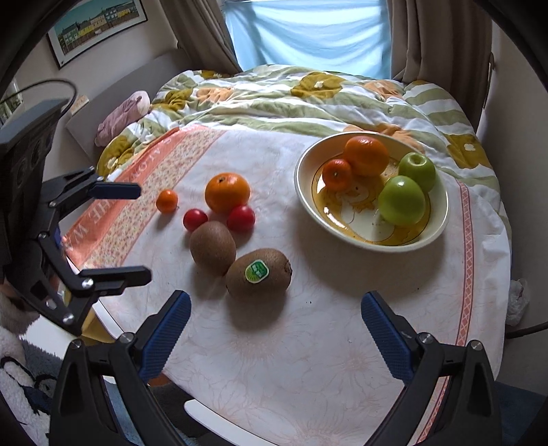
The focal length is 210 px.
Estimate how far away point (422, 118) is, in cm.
53.2
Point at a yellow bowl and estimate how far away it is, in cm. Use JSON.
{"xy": [351, 215], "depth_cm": 23.1}
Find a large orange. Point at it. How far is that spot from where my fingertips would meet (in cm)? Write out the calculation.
Where the fingertips would meet: at (276, 292), depth ≈ 12.9 cm
Large orange: at (227, 191), depth ≈ 23.9 cm
Ahead = object depth - fingertip depth = 23.9 - 12.9 = 11.0 cm
Right of the fingertips ≈ -5.6 cm
Down from the fingertips ≈ -8.7 cm
Distance = sqrt(ahead^2 + right^2 + down^2) = sqrt(11.0^2 + (-5.6)^2 + (-8.7)^2) = 15.1 cm
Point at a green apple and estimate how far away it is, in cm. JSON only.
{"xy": [402, 203], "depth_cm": 17.6}
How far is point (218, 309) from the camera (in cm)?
20.7
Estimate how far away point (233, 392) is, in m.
0.157
